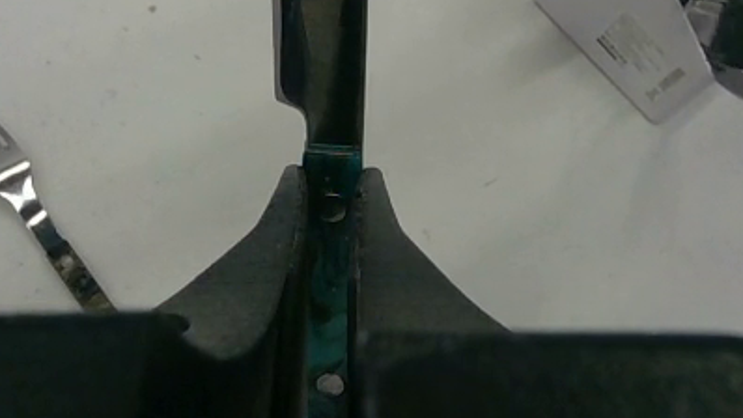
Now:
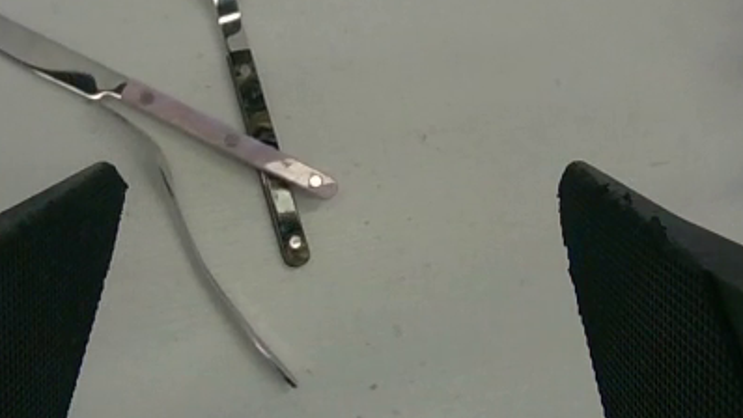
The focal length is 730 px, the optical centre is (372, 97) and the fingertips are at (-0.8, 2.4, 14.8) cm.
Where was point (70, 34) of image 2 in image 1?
out of view
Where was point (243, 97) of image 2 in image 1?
[74, 288]
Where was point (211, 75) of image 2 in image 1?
[37, 278]
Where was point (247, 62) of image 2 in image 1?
[67, 253]
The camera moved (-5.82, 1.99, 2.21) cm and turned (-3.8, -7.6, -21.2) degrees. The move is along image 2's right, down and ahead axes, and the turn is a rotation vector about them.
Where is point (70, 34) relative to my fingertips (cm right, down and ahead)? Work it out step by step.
Same point in image 1: out of view, so can't triangulate
Estimated depth ~ 36.6 cm
Right of the camera = (x - centre x) * depth / focal length = (70 - 372) * 36.6 / 730 = -15.1 cm
Down from the camera = (y - centre y) * depth / focal length = (34 - 97) * 36.6 / 730 = -3.2 cm
Offset = (right, down, depth) - fingertips = (-15.1, -3.2, 36.6) - (-0.8, 2.4, 14.8) = (-14.3, -5.6, 21.8) cm
Would closing now pinch that exact spot? no
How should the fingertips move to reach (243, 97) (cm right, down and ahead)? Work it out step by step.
Same point in image 1: (74, 288)
Lens distortion: small
Without the rotation = (74, 288) rotated by (3.8, 7.6, 21.2) degrees = (145, 134)
Shift in x = 145 - 243 = -98 px
Pixels from centre = 145 - 372 = -227 px
Depth = (focal length * move right - pixels from centre * move ahead) / shift = (730 * (-5.82) - (-227) * 2.21) / (-98) = (-4248.6 - (-501.67)) / (-98) = -3746.93 / (-98) = 38.2 cm
Right of the camera = (x - centre x) * depth / focal length = (243 - 372) * 38.2 / 730 = -6.8 cm
Down from the camera = (y - centre y) * depth / focal length = (97 - 97) * 38.2 / 730 = 0.0 cm
Offset = (right, down, depth) - fingertips = (-6.8, 0.0, 38.2) - (-0.8, 2.4, 14.8) = (-6.0, -2.4, 23.4) cm
Would closing now pinch that exact spot? no
